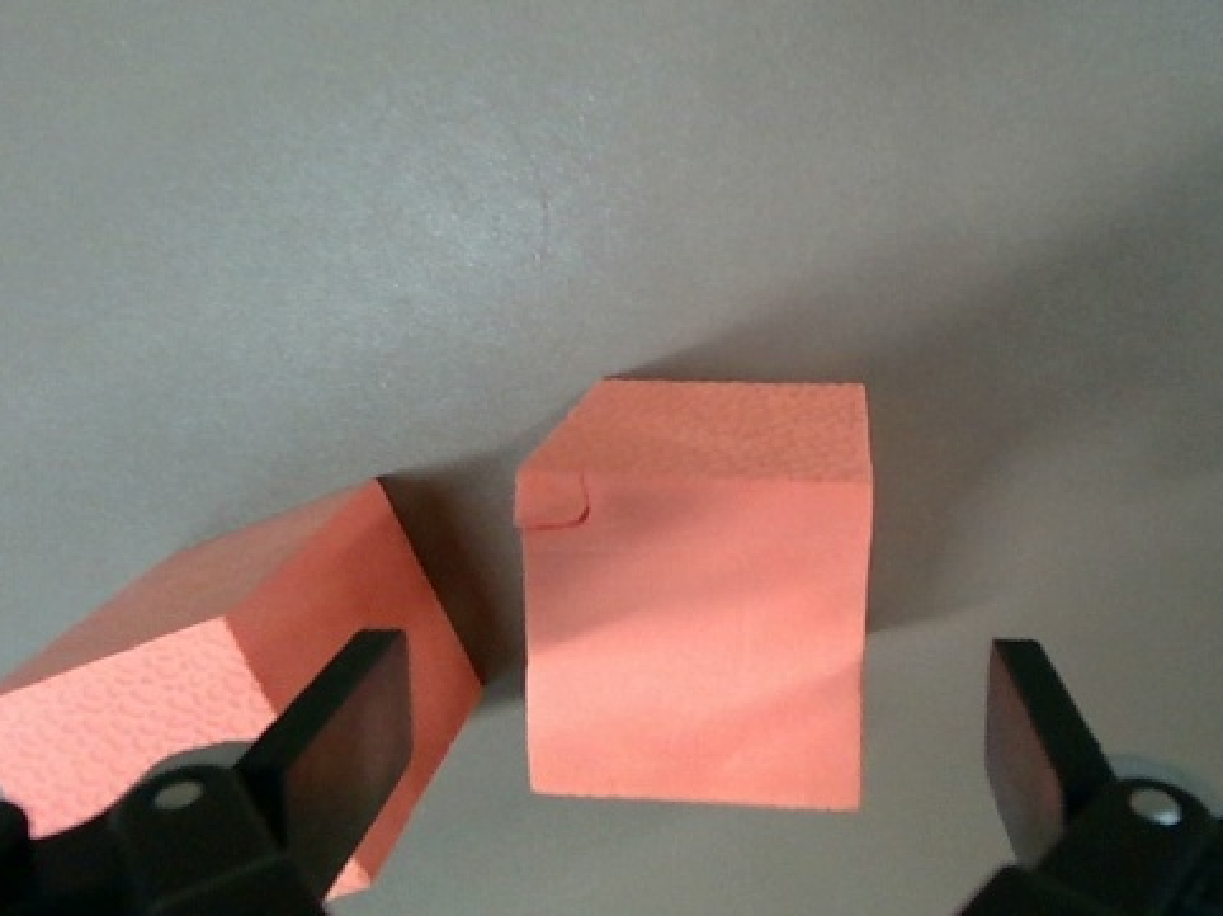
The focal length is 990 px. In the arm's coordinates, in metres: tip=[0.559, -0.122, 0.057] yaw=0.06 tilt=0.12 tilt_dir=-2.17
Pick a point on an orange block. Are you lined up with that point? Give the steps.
Orange block: pixel (693, 516)
Where the gripper would land: (702, 677)
Error right in the image ≈ 0.000 m
Error up in the image ≈ 0.029 m
Image right, in the arm's axes = (cos(yaw), sin(yaw)) = (cos(0.06), sin(0.06)) = (0.998, 0.060)
Image up, in the arm's axes = (-sin(yaw), cos(yaw)) = (-0.060, 0.998)
Move = error right × image right + error up × image up = 0.000 × (0.998, 0.060) + 0.029 × (-0.060, 0.998) = (-0.002, 0.029) m
Target = tip + move = (0.559, -0.122) + (-0.002, 0.029) = (0.557, -0.093) m
Length of the move = √((-0.002)² + 0.029²) = 0.029 m
Lined up (within 0.02 m)? 0.029 ≥ 0.02, so no
